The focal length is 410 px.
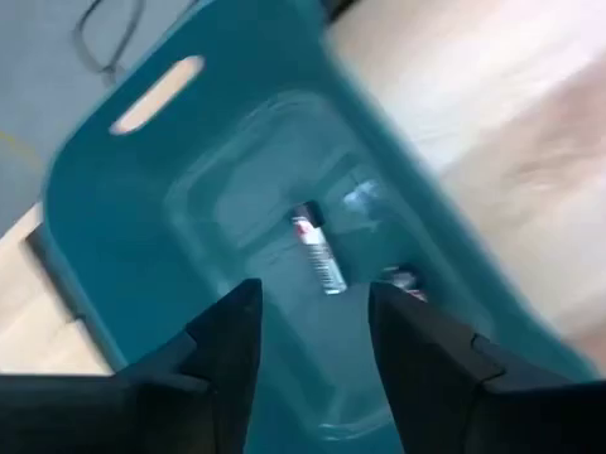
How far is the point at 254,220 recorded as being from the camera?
9.06 inches

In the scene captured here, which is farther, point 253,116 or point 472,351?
point 253,116

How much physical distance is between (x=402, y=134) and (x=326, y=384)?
0.14 meters

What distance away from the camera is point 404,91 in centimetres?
21.0

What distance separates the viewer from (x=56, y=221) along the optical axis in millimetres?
170

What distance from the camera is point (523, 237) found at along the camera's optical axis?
0.656 feet

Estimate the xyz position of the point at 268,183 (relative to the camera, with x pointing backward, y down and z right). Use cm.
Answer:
(-22.8, -2.4, -2.0)

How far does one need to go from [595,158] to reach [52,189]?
242 millimetres

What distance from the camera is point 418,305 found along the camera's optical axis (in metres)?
0.09

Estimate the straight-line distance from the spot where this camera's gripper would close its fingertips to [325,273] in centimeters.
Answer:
11.0

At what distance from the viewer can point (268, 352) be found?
0.745 ft

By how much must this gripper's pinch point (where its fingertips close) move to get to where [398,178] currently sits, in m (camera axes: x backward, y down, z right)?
(-0.081, -0.043, 0.039)

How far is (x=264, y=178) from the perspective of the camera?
22.8cm

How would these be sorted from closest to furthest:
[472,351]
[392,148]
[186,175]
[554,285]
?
1. [472,351]
2. [392,148]
3. [554,285]
4. [186,175]

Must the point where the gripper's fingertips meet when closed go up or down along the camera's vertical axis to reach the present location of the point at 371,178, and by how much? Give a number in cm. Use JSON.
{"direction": "up", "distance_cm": 4.5}

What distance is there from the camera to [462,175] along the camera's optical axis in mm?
205

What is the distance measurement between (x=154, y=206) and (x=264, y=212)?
0.06 meters

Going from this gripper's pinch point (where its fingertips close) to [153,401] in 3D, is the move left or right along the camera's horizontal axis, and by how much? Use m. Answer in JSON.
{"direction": "left", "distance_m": 0.019}

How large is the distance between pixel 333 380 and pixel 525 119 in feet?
0.53

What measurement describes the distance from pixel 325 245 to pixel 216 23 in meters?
0.12

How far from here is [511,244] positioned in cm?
20.1

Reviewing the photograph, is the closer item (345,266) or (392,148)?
(392,148)

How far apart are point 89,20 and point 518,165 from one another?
1.29m

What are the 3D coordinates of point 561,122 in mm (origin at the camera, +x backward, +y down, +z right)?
(-194, -48, 119)

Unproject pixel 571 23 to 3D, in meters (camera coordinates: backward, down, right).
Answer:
(-0.192, -0.093, 0.122)

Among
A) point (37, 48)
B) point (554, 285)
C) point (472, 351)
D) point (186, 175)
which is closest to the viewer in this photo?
point (472, 351)

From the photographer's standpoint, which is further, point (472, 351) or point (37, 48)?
point (37, 48)
